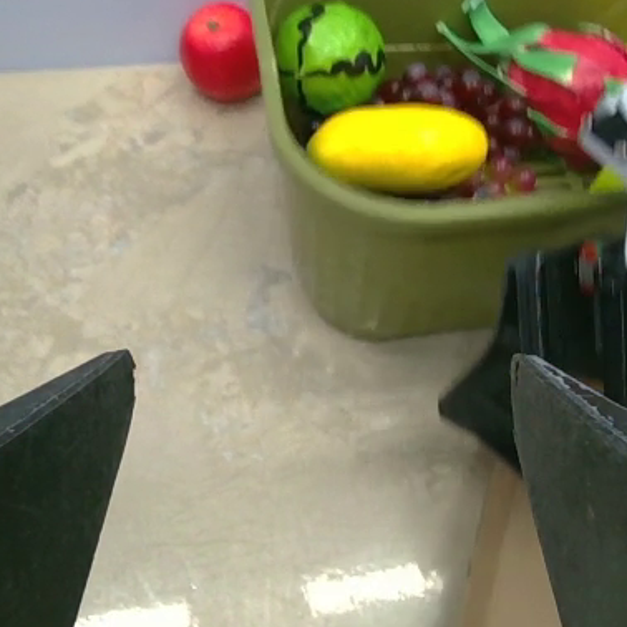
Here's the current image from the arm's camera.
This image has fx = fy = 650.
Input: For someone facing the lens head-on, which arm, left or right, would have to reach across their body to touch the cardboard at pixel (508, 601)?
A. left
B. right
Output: B
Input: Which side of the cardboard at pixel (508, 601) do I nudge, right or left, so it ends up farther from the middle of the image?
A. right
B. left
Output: B
